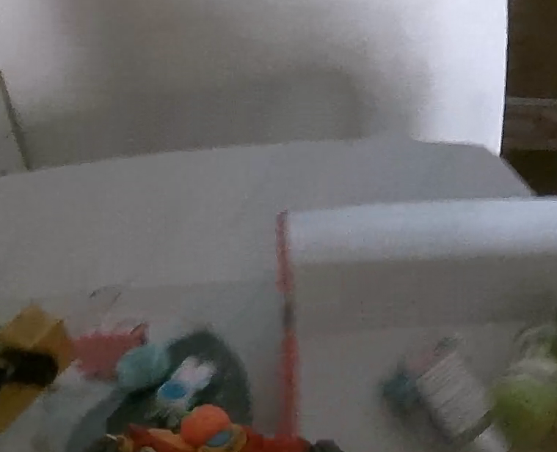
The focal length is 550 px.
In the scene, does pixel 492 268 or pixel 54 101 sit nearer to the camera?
pixel 492 268

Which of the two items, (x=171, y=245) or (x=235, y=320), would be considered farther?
(x=171, y=245)

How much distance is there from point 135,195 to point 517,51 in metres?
2.597

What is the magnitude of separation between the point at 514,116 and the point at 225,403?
266.4cm

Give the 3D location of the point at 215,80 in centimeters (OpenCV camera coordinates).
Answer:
(-14.1, -34.6, 126.1)

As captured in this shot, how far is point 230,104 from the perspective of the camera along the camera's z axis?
4.249 ft

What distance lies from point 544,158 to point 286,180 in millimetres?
2054

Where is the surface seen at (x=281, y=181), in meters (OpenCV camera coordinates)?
(0.004, -0.049, 0.599)

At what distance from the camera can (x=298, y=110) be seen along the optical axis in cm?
130.9

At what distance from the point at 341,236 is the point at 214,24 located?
3.156 ft

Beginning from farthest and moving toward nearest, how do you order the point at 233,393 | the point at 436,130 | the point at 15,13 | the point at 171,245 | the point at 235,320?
the point at 436,130 → the point at 15,13 → the point at 171,245 → the point at 235,320 → the point at 233,393

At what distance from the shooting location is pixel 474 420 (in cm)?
26.6

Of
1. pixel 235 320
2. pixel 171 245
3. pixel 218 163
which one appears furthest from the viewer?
pixel 218 163

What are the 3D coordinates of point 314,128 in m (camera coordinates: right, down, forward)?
(0.090, -0.241, 1.336)

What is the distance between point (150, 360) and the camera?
357 millimetres

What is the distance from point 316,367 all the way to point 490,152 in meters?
0.404

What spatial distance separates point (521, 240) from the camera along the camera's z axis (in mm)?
367

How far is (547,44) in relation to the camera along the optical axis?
8.436 feet

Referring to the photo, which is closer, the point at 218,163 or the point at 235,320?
the point at 235,320

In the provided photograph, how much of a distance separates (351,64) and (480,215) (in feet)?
3.172

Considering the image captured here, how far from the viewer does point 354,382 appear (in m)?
0.351

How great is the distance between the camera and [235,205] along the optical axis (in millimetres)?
564

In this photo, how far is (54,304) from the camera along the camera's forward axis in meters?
0.449
